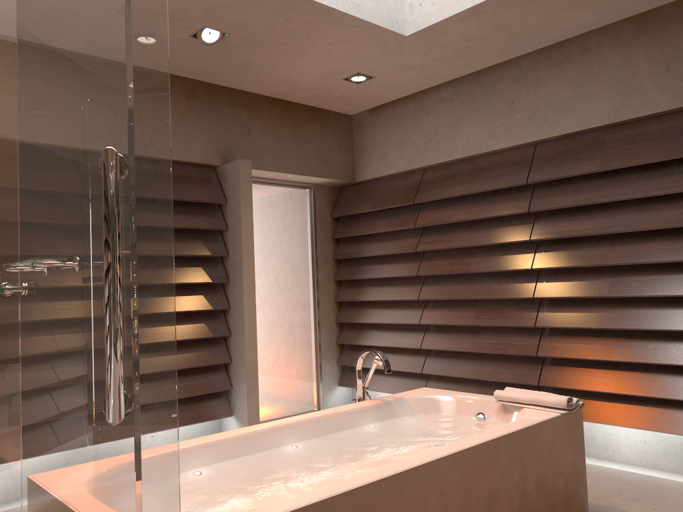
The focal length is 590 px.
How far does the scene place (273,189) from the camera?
16.4 feet

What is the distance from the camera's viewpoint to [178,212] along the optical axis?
4.06 metres

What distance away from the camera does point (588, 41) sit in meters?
3.69

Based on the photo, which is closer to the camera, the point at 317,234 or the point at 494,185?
the point at 494,185

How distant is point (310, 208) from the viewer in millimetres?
5246

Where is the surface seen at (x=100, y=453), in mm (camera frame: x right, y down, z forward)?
(-366, 299, 898)

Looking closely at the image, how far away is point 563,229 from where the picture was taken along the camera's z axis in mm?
3749

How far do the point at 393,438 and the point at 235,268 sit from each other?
2.02 m

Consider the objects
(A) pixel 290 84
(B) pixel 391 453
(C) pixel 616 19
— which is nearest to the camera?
(B) pixel 391 453

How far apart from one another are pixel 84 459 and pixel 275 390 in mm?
4058

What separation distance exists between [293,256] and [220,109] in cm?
139

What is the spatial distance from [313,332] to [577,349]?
228 centimetres

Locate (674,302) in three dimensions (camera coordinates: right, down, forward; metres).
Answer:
(1.87, 0.26, 3.32)

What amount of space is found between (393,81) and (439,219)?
41.9 inches

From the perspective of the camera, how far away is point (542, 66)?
3.92 metres

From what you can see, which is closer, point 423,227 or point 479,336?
point 479,336

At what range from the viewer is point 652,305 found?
11.1 feet

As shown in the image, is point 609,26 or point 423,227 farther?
point 423,227

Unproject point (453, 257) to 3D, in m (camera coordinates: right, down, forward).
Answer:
(0.84, 0.01, 4.43)

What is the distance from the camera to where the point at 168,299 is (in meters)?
0.94

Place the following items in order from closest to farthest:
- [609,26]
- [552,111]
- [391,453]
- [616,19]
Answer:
[391,453]
[616,19]
[609,26]
[552,111]

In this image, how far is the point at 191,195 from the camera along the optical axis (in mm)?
4088

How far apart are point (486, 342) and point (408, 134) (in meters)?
1.77
